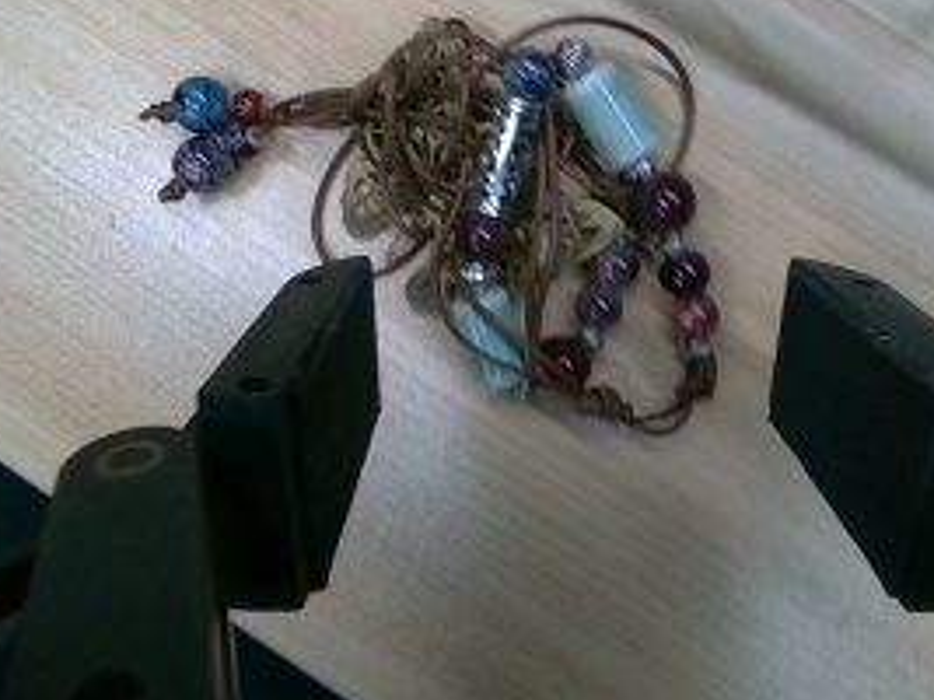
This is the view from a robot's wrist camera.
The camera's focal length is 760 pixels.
The estimated depth of the pale green bead near (613, 120) from the camera is 12 cm.
